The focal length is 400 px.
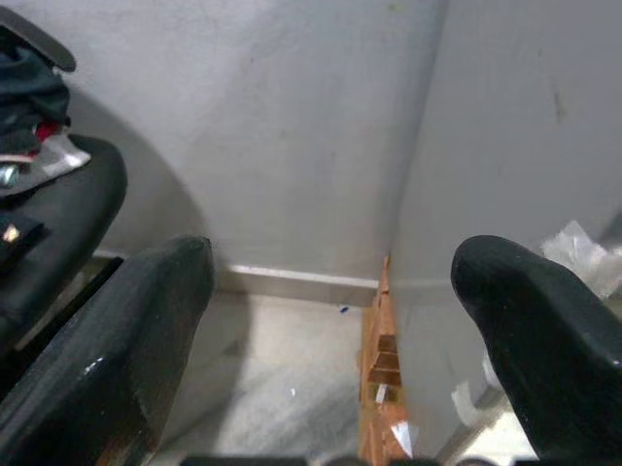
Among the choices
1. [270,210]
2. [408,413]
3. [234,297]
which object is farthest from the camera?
[234,297]

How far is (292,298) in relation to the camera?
968 mm

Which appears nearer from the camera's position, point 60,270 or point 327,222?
point 60,270

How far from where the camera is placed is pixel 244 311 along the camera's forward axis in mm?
944

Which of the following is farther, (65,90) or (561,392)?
(65,90)

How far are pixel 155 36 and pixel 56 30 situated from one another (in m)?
0.158

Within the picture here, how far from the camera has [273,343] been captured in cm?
89.0

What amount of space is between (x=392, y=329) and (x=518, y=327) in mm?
651

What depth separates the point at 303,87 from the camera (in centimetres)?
62.6

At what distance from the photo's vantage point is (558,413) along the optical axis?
0.066m

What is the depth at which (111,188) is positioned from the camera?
0.571 m

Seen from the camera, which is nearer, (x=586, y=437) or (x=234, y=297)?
(x=586, y=437)

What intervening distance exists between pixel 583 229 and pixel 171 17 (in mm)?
607

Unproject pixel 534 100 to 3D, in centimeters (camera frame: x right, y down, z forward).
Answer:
(15.4, -9.1, 26.4)

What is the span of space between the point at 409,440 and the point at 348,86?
0.534 metres

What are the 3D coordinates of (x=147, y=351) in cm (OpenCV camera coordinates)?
(-2.7, 2.0, 6.5)

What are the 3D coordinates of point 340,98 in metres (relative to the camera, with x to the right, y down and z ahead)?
(0.049, -0.218, 0.629)

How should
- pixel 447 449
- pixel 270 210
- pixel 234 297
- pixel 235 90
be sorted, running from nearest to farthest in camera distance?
pixel 447 449 < pixel 235 90 < pixel 270 210 < pixel 234 297

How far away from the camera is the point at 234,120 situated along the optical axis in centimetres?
68.1

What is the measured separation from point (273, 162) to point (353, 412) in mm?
524

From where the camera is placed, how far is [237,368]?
849 mm

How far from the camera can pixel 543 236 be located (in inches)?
9.59

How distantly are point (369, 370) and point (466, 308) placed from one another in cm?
74.6
